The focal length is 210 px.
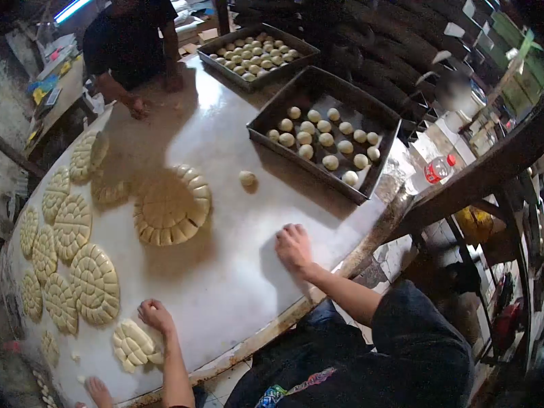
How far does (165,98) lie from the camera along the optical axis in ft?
2.315

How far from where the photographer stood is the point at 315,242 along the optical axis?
547 millimetres

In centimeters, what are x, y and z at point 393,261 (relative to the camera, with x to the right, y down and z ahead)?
(95.5, 44.4, 138.7)

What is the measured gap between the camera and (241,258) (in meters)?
0.533

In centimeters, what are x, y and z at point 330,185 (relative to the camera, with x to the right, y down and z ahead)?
(16.5, -5.4, 57.6)

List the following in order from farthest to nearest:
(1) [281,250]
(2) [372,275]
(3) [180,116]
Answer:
1. (2) [372,275]
2. (3) [180,116]
3. (1) [281,250]

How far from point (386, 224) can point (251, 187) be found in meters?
0.425

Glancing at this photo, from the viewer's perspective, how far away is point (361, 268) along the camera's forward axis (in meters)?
1.369

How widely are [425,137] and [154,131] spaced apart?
2339 millimetres

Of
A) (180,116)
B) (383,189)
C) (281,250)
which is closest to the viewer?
(281,250)

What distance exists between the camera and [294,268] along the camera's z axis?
48.9cm

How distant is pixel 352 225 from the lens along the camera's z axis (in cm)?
56.6

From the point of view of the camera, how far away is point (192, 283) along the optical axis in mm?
524

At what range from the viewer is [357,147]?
649 millimetres

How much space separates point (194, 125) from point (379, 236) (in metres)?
0.722

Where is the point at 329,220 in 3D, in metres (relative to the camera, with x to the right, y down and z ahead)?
(0.159, 0.045, 0.567)

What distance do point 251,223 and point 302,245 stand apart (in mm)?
153

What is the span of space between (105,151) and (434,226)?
2.257 metres

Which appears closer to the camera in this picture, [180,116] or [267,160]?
[267,160]

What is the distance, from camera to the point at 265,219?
0.567 m

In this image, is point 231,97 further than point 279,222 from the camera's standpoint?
Yes

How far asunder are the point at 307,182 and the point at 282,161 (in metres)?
0.094
